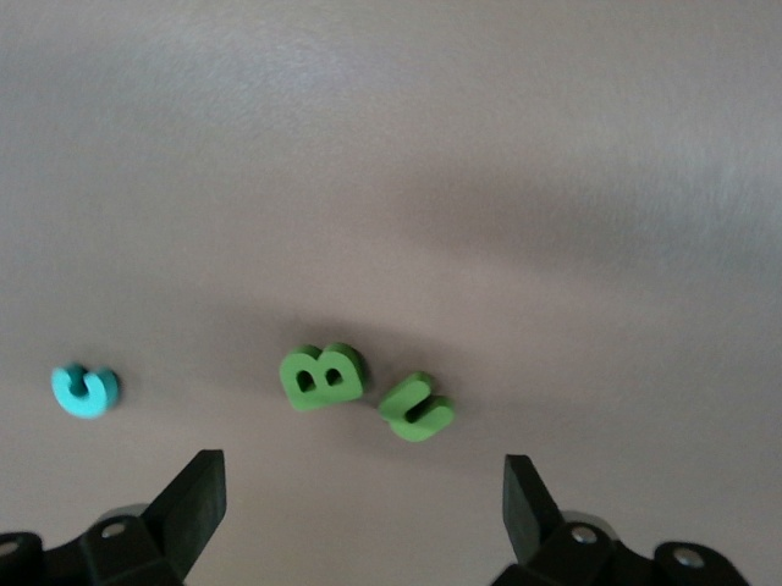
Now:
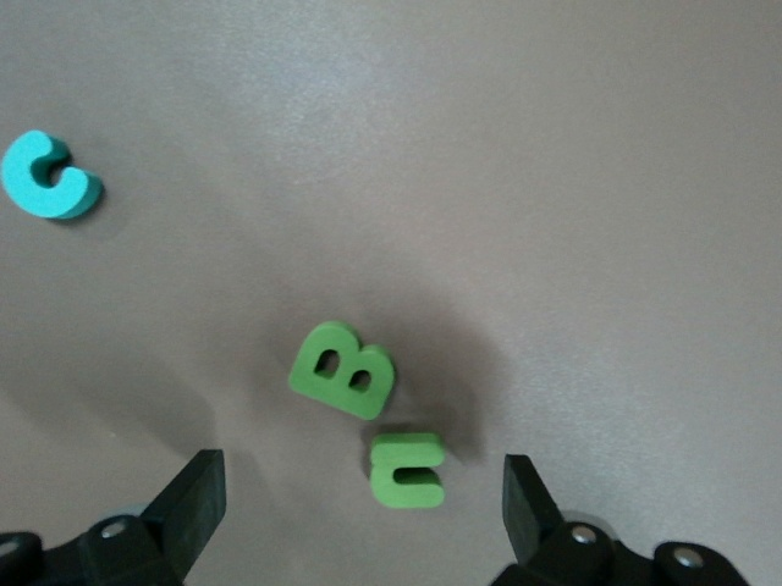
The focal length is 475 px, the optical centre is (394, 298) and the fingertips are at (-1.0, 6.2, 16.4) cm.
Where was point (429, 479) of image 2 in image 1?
[434, 405]
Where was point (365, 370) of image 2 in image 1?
[331, 368]
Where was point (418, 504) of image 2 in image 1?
[437, 427]
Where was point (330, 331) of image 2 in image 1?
[291, 360]
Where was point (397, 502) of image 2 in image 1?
[420, 434]
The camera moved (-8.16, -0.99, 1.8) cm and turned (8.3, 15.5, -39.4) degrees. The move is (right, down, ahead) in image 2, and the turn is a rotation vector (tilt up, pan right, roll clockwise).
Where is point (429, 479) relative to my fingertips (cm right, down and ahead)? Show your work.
Match in image 1: (434, 405)
Lens distortion: small
With the camera's turn undone = (434, 405) rotated by (-8.3, -15.5, 39.4) degrees = (205, 437)
Disparity in x = 205 - 429 = -224 px
Pixels from centre = 205 - 394 = -189 px
Depth = (focal length × move right - pixels from centre × move ahead) / disparity = (475 × (-8.16) - (-189) × 1.8) / (-224) = (-3876 - (-340.2)) / (-224) = -3535.8 / (-224) = 15.8 cm
Right of the camera = (x - centre x) × depth / focal length = (429 - 394) × 15.8 / 475 = 1.2 cm
Down from the camera = (y - centre y) × depth / focal length = (479 - 298) × 15.8 / 475 = 6.0 cm
From the fingertips = (right, down, depth) - fingertips = (1.2, 6.0, 15.8) - (-1.0, 6.2, 16.4) = (2.2, -0.2, -0.6) cm
Between the fingers? maybe
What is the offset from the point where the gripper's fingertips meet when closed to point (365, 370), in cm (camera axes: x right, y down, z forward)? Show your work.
Match in image 1: (331, 368)
Lens distortion: small
With the camera's turn undone = (331, 368) rotated by (-8.3, -15.5, 39.4) degrees = (139, 335)
Disparity in x = 139 - 365 = -226 px
Pixels from centre = 139 - 394 = -255 px
Depth = (focal length × move right - pixels from centre × move ahead) / disparity = (475 × (-8.16) - (-255) × 1.8) / (-226) = (-3876 - (-459)) / (-226) = -3417 / (-226) = 15.1 cm
Right of the camera = (x - centre x) × depth / focal length = (365 - 394) × 15.1 / 475 = -0.9 cm
Down from the camera = (y - centre y) × depth / focal length = (370 - 298) × 15.1 / 475 = 2.3 cm
From the fingertips = (right, down, depth) - fingertips = (-0.9, 2.3, 15.1) - (-1.0, 6.2, 16.4) = (0.1, -3.9, -1.3) cm
Between the fingers? no
